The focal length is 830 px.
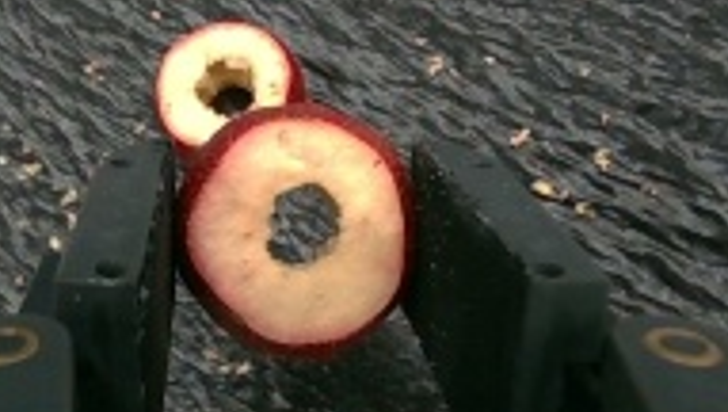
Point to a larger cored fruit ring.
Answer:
[295, 230]

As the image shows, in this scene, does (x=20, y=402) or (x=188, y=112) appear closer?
(x=20, y=402)

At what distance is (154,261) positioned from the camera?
0.08 meters

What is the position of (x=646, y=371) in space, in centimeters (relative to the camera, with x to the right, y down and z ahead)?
(2.1, 1.2, 6.8)

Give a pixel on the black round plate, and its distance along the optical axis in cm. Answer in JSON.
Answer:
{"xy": [600, 59], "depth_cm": 16.3}

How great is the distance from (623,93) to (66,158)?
111mm

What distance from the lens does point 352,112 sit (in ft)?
0.55

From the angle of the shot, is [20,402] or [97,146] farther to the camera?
[97,146]

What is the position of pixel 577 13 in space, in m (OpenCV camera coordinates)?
(0.040, -0.037, 0.165)

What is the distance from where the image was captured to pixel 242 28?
0.514ft

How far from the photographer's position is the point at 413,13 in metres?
0.17

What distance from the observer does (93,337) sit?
0.232ft

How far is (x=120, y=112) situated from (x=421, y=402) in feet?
0.28

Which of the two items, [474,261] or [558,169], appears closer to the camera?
[474,261]

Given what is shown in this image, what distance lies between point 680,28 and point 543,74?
0.98 inches

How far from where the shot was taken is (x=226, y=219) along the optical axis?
9.9 cm

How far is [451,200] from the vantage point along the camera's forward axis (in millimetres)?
92

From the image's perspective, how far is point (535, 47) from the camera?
166mm

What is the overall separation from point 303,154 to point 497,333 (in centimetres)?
3.2
